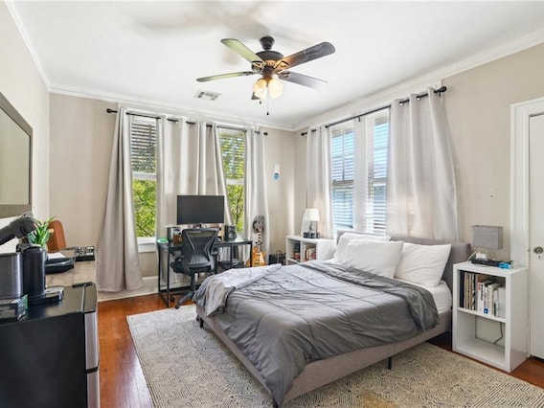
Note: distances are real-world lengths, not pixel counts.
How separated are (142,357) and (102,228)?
6.55 ft

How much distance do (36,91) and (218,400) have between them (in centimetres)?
326

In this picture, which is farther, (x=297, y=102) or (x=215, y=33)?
(x=297, y=102)

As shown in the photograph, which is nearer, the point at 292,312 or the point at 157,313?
the point at 292,312

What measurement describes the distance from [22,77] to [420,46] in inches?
134

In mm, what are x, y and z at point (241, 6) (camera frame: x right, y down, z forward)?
(-219, -1424, 2126)

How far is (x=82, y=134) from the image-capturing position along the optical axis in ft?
12.2

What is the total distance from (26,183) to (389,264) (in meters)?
3.31

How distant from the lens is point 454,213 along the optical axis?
3052 mm

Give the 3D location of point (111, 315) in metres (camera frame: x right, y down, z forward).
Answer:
(-1.86, 1.29, 3.35)

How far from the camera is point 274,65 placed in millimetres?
2536

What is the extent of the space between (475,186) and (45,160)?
4.57 metres

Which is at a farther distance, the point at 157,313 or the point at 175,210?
the point at 175,210

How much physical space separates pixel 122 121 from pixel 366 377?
394 cm

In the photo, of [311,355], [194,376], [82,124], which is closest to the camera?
[311,355]

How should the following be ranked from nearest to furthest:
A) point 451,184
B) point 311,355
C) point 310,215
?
point 311,355 < point 451,184 < point 310,215

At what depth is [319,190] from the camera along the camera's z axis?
4729 millimetres

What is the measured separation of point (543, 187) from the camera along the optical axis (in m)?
2.51

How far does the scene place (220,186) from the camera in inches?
180

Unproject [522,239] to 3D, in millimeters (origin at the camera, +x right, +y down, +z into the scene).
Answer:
(2135, 307, 2619)

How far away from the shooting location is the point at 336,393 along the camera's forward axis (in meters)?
2.05

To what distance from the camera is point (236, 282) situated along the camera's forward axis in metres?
2.66

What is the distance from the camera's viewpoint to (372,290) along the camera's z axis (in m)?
2.60
